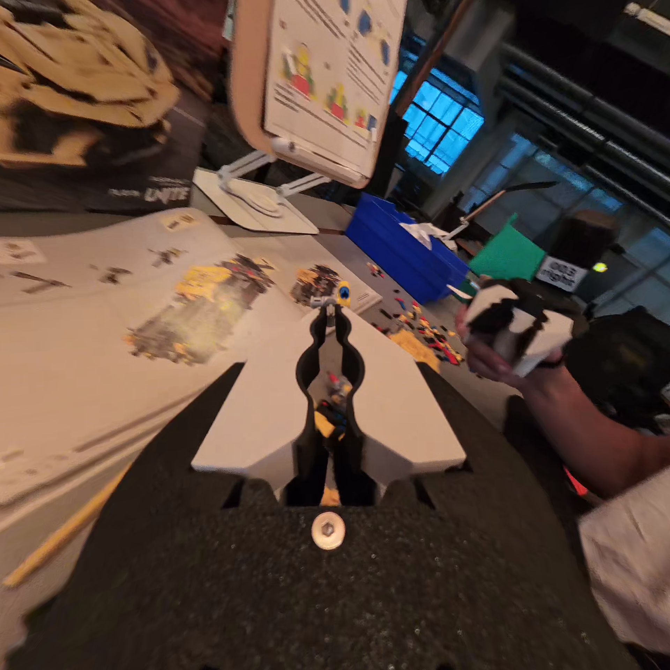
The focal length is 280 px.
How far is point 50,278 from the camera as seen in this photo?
211 millimetres

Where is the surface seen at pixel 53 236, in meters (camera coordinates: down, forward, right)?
(-0.084, 0.239, -0.240)

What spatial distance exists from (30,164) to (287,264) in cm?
26.6

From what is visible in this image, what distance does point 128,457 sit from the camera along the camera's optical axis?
164 millimetres

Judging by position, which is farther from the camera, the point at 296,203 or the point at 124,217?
the point at 296,203

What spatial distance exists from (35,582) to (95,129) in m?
0.319

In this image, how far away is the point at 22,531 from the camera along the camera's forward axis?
0.126 metres

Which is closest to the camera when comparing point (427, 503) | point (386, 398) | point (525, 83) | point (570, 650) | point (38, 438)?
point (570, 650)

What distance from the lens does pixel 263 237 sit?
0.447m

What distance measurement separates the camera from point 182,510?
56mm

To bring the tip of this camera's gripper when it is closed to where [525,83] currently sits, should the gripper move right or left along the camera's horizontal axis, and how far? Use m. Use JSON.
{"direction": "right", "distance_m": 3.193}

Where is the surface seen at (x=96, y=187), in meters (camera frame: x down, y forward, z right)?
(-0.143, 0.272, -0.231)

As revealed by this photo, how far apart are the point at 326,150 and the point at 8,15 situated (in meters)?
0.332

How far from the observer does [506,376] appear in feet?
1.122

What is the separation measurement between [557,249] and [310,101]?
14.10 inches

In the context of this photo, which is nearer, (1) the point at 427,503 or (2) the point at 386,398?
(1) the point at 427,503

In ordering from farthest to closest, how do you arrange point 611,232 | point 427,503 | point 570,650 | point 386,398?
1. point 611,232
2. point 386,398
3. point 427,503
4. point 570,650

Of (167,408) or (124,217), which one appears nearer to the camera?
(167,408)

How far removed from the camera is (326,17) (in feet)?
1.150

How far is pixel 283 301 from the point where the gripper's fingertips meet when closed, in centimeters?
14.6

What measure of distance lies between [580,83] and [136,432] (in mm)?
6281

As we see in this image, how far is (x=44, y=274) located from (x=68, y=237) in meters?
0.052

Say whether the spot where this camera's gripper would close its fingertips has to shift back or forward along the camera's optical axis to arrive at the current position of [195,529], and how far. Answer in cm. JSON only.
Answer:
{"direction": "back", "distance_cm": 10.3}

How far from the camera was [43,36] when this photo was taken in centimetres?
18.9

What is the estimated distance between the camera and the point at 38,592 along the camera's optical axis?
11.7 centimetres

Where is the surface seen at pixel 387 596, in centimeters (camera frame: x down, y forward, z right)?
(3.9, 4.2, 0.8)

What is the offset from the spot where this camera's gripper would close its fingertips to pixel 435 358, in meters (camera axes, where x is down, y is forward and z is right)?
(0.042, 0.175, 0.117)
